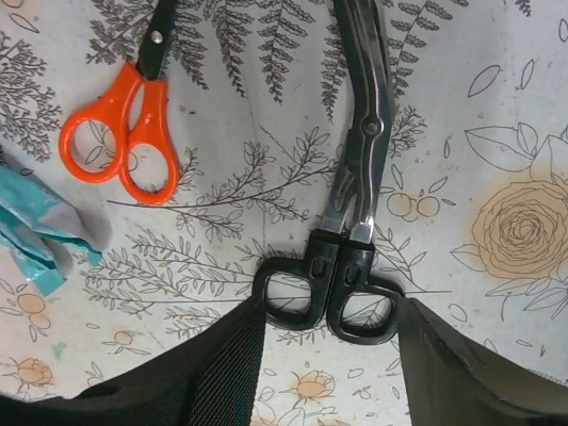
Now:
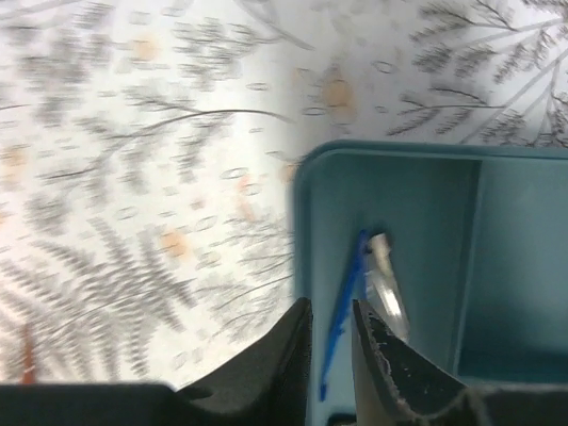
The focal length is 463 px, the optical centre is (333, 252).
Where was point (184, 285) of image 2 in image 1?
out of view
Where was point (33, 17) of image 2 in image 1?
out of view
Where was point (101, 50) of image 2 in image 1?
out of view
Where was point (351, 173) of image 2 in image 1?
out of view
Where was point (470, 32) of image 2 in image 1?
out of view
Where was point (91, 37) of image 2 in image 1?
out of view
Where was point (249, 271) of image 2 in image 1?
out of view
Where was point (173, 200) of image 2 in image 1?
out of view
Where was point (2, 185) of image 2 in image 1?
out of view
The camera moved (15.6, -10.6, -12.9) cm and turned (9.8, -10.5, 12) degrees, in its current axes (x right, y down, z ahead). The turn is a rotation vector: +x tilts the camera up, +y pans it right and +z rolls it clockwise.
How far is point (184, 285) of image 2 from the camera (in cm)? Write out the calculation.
Match in image 1: out of view, so can't triangulate
Depth by eye: about 25.4 cm
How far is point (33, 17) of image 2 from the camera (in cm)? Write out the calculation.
Match in image 1: out of view, so can't triangulate
Depth by eye: about 21.5 cm
